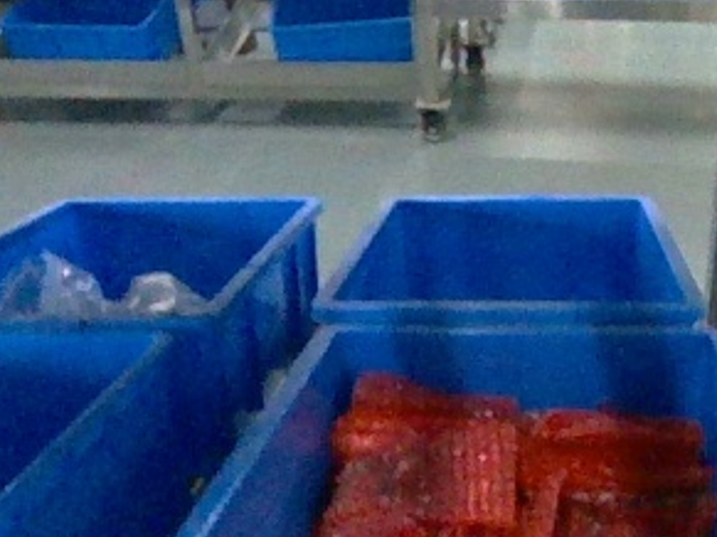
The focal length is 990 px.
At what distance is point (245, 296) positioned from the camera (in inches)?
40.40

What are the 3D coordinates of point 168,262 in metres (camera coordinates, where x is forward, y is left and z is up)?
(1.409, 0.249, 0.005)

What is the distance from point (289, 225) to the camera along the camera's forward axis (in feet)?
4.09

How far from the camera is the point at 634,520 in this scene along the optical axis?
0.72m

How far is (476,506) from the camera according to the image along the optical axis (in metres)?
0.71

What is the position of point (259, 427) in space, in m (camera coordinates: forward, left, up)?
(0.695, 0.066, -0.110)

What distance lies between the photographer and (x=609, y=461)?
2.463ft

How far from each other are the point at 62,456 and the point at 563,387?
1.337 ft

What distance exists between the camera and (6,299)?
119.0 cm

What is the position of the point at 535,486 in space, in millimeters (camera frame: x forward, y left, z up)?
(735, -134, -166)

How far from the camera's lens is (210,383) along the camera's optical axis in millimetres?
952

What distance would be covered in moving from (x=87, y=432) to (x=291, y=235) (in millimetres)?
518

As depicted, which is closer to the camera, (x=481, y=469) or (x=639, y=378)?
(x=481, y=469)

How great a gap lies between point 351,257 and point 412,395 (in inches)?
10.27

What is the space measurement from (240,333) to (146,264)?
0.44 metres

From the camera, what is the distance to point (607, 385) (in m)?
0.85

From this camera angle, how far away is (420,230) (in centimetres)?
133.8

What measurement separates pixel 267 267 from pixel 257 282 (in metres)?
0.04

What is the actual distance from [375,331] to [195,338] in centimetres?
17.0
